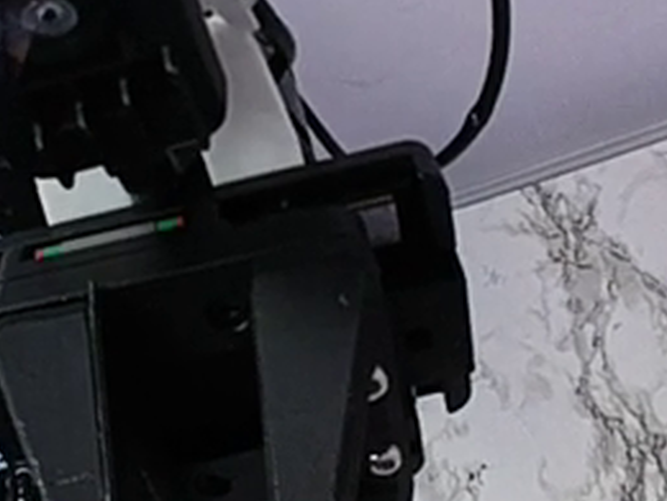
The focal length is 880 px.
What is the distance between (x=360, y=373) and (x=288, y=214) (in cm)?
3.6

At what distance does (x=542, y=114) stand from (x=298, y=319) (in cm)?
68.1

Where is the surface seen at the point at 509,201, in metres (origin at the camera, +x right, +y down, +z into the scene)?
(0.149, -0.039, 0.740)

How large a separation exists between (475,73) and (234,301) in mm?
620

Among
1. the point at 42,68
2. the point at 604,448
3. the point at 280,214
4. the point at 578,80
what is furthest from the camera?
the point at 578,80

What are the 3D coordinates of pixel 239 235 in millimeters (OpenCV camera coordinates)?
(-17, -3, 156)

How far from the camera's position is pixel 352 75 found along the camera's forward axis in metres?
0.720

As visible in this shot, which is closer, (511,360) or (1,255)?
(1,255)

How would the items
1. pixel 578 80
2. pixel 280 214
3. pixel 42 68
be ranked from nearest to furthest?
pixel 42 68 < pixel 280 214 < pixel 578 80

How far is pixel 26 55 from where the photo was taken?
0.110 m

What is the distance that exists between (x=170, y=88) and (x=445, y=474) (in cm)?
48.9

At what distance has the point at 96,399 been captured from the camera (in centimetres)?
13.5

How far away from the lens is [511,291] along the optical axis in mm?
669

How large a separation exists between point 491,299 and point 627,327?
107 mm

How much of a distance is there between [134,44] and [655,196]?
0.656m

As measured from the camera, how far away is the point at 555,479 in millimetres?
546

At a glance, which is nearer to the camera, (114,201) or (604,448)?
(114,201)

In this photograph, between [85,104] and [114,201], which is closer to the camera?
[85,104]

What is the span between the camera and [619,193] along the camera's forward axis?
0.713 meters

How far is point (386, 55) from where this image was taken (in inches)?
28.06

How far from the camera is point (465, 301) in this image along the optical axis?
171 millimetres

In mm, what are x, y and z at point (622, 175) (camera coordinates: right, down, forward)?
(246, -59, 727)

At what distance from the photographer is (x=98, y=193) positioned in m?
0.164
